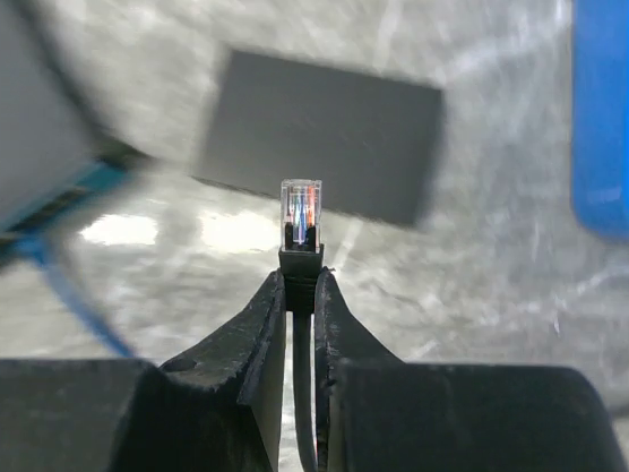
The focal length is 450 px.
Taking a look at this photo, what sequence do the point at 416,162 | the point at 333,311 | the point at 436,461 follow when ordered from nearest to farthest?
the point at 436,461
the point at 333,311
the point at 416,162

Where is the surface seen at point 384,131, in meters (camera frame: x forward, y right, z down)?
(0.303, 0.048, -0.071)

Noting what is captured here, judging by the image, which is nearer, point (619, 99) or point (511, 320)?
point (619, 99)

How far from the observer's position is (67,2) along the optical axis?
363mm

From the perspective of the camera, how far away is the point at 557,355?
0.997 ft

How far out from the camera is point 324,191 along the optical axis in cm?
30.4

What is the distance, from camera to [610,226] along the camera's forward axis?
0.263 metres

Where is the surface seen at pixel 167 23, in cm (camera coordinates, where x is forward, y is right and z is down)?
(35.3, -11.8, -17.1)

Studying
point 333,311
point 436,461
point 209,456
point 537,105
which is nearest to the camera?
point 436,461

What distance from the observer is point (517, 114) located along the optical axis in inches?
12.65

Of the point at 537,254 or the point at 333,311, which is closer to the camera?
the point at 333,311

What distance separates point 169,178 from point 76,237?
0.281ft

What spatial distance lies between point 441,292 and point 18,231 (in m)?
0.310

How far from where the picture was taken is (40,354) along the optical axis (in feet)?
1.097

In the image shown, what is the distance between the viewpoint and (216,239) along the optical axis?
333mm

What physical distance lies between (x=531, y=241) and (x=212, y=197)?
23.4 centimetres

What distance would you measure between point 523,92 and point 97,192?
32.9 centimetres

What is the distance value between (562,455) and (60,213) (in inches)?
14.62

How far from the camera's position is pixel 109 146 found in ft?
1.024

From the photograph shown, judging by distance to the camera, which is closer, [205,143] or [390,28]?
[205,143]

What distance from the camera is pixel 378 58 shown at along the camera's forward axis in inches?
13.17

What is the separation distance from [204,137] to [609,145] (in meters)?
0.255

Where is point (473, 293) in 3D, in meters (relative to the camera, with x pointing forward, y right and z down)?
(0.313, 0.112, 0.041)
